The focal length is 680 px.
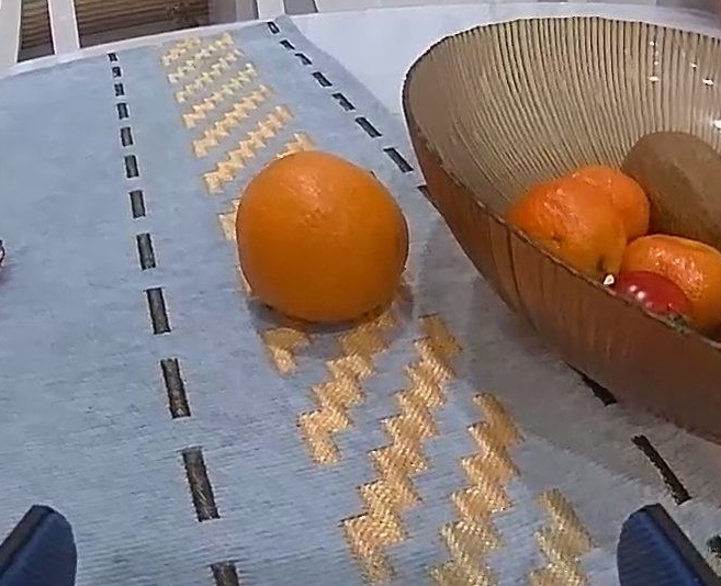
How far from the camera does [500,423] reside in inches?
7.78

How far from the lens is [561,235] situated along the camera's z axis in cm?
19.6

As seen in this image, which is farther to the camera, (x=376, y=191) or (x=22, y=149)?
(x=22, y=149)

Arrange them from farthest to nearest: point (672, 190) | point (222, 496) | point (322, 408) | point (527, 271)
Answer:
point (672, 190) → point (322, 408) → point (222, 496) → point (527, 271)

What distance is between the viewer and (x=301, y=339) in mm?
227

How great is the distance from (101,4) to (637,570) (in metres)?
1.78

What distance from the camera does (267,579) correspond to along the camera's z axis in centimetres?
15.7

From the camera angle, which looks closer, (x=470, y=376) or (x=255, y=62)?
(x=470, y=376)

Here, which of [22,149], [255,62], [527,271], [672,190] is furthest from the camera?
[255,62]

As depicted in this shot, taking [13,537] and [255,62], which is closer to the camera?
[13,537]

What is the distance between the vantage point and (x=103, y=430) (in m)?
0.19

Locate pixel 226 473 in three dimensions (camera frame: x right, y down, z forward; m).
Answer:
(-0.037, 0.050, 0.182)

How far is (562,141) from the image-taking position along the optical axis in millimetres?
293

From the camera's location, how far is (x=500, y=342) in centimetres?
22.5

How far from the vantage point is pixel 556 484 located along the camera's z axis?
0.589 ft

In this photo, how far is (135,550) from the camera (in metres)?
0.16

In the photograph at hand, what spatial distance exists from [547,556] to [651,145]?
16.9 cm

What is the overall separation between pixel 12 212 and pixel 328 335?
0.18m

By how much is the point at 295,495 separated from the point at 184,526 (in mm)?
31

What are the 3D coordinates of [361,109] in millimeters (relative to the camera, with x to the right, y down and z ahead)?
(1, -105, 377)

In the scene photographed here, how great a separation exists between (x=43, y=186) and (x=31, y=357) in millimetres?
130

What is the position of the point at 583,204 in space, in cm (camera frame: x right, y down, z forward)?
(6.8, -2.7, 19.9)

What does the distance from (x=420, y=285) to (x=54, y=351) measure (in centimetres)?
13.5
